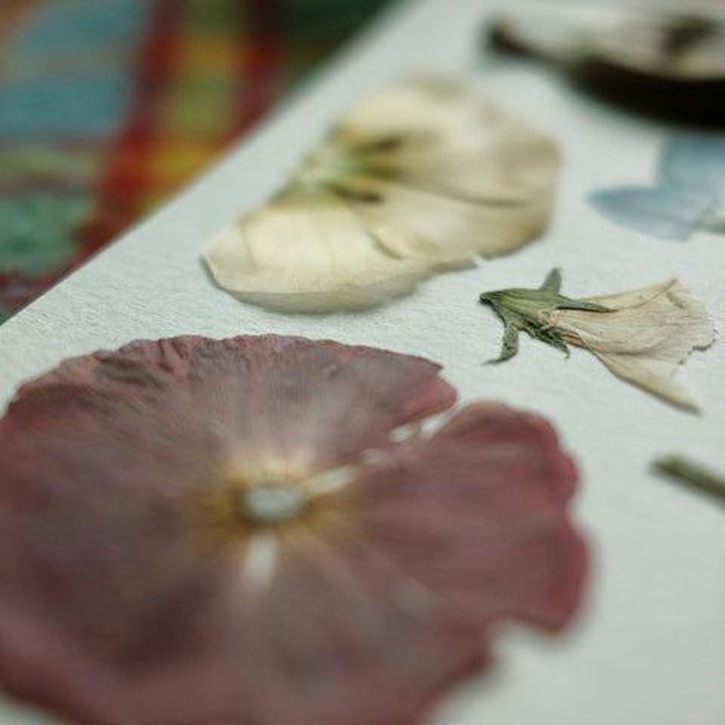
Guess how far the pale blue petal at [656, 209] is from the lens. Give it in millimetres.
133 millimetres

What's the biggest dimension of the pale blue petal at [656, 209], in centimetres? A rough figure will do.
1 centimetre

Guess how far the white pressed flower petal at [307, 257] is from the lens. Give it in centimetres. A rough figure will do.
12 centimetres

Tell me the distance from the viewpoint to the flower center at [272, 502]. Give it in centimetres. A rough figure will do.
10 centimetres

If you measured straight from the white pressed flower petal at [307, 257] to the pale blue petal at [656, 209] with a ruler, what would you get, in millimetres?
33 millimetres

